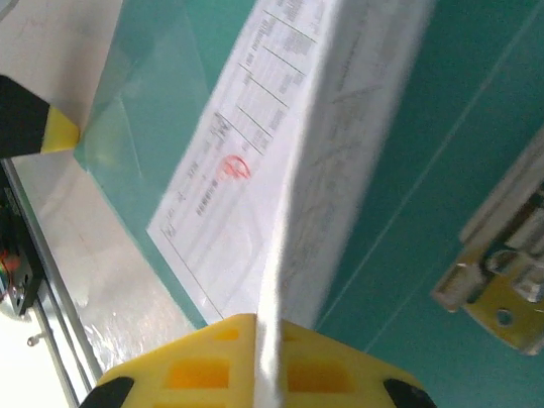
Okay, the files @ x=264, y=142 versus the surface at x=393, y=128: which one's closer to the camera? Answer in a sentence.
Of the files @ x=264, y=142 and the surface at x=393, y=128, the shallower in depth is the surface at x=393, y=128.
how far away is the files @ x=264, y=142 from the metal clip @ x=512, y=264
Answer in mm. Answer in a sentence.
Measured in 3D, the distance from the metal clip @ x=512, y=264 to the files @ x=264, y=142 is 107 mm.
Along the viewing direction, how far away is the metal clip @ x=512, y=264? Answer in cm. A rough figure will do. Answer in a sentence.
The metal clip @ x=512, y=264 sits 12 cm from the camera.
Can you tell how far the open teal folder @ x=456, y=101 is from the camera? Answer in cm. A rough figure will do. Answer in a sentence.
Along the camera's viewing axis, the open teal folder @ x=456, y=101 is 13 cm out.
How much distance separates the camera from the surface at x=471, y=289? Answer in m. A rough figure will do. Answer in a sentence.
Seen from the camera, the surface at x=471, y=289 lies at a depth of 0.12 m.
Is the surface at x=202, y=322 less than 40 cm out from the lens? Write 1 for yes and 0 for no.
1
